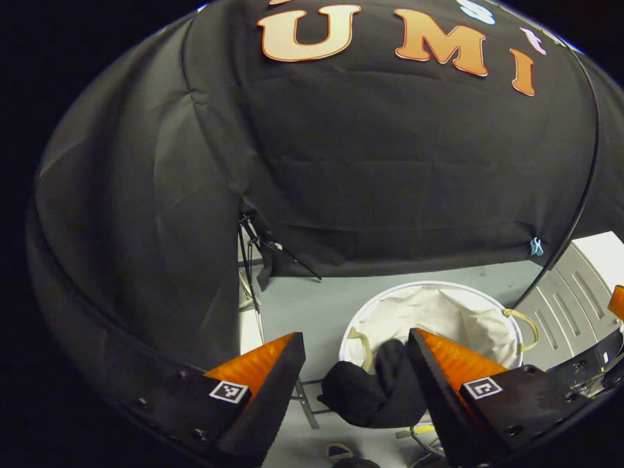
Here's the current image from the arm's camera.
### Is the surface at (246, 254) nearer than 70 cm to the camera or not?
No.

### What is the distance between the camera and the surface at (217, 99)? (in cm) Digits only.
60.1

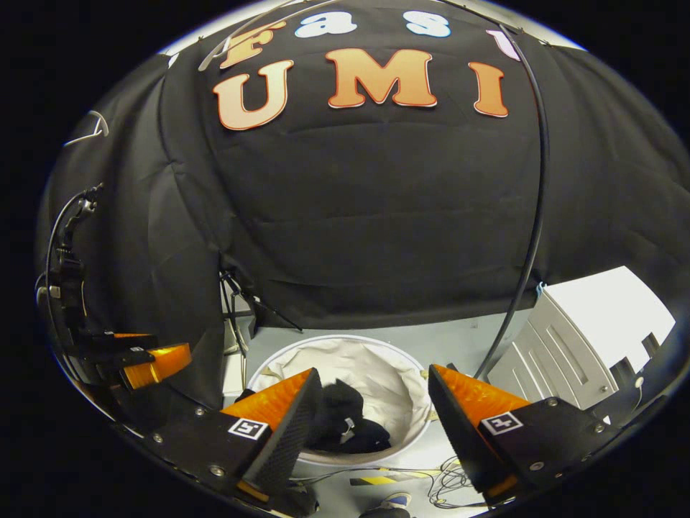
### What is the distance between the camera and the surface at (559, 271)? (in cm) Digits only.
85.7

